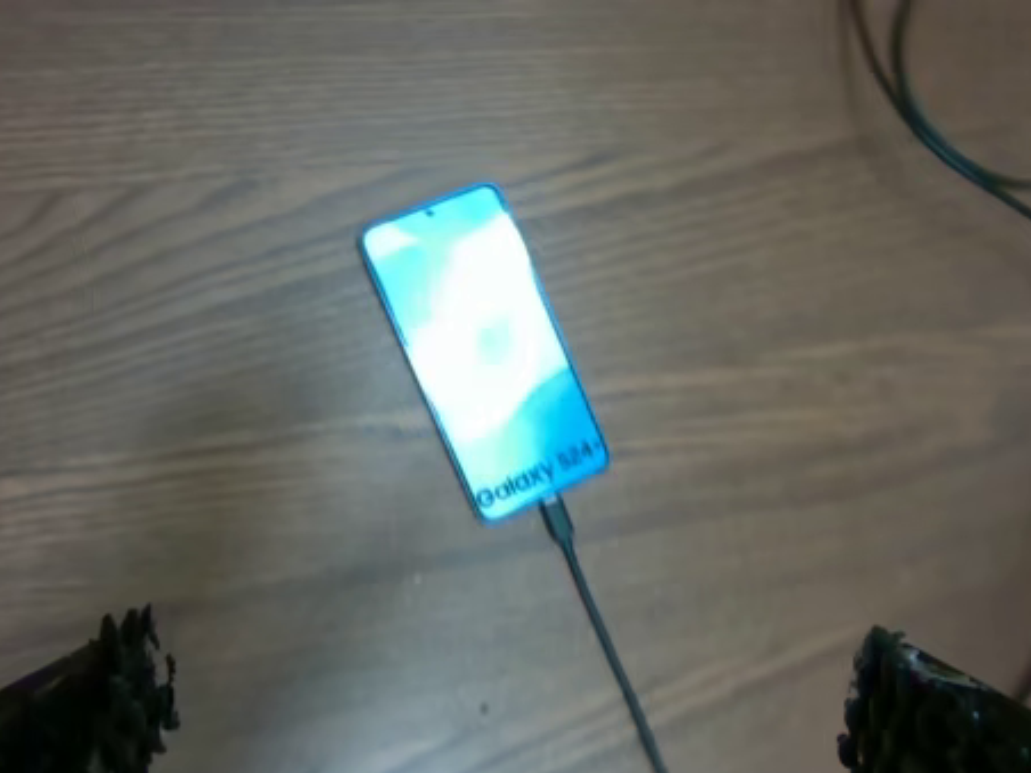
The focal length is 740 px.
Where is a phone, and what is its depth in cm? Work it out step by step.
Pixel: (450, 263)
Endpoints: (426, 205), (546, 496)
Size in the image = sqrt((546 - 426)^2 + (496 - 205)^2) = 315 px
Physical size: about 15.6 cm
Depth = focal length * physical size / size in the image = 740 * 15.6 / 315 = 36.6 cm
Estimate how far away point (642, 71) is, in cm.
39.9
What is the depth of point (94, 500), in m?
0.336
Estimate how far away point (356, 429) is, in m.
0.363
